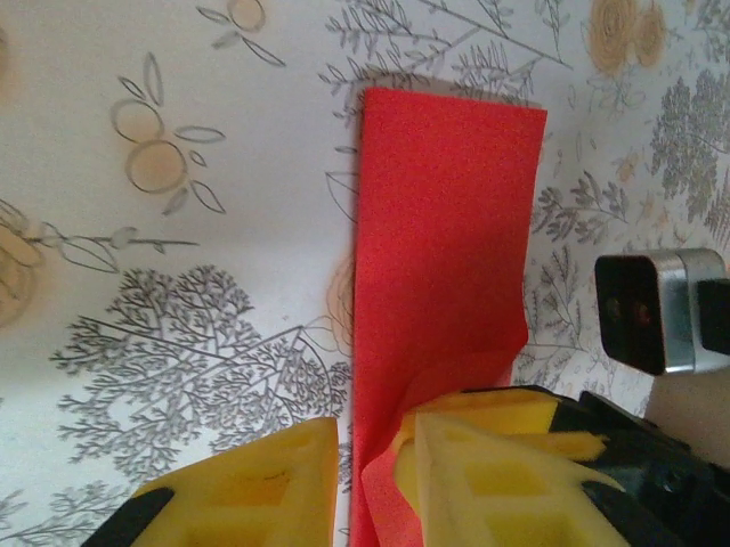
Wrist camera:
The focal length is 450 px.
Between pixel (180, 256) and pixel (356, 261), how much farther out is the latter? Approximately 3.4 cm
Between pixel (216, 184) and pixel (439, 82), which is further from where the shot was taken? Pixel (439, 82)
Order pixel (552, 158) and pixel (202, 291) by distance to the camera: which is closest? Pixel (202, 291)
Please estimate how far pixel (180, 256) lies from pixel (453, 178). Approximately 9.7 cm
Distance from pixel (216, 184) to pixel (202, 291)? Approximately 2.7 cm
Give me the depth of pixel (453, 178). Approximately 16.0 cm
